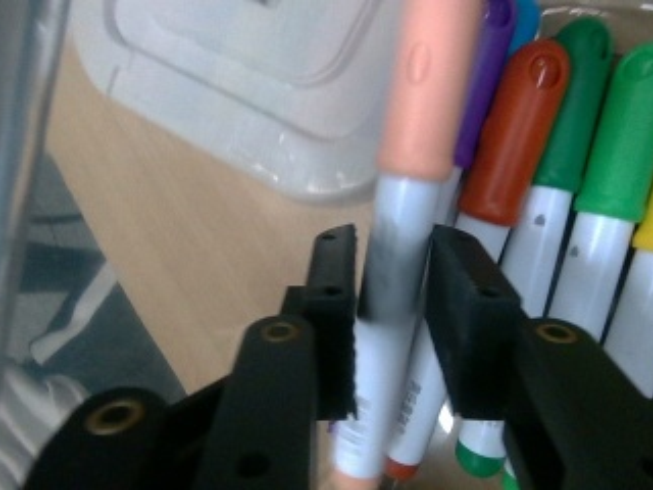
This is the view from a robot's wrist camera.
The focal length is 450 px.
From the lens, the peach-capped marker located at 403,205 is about 9.1 centimetres away.
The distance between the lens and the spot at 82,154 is 21.7 centimetres.
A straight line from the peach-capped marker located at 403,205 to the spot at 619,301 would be 7.5 centimetres long.
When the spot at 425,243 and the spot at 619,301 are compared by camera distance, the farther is the spot at 619,301.
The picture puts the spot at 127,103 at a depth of 19.8 centimetres.
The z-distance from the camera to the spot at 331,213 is 16.9 centimetres.
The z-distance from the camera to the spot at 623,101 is 11.3 centimetres.
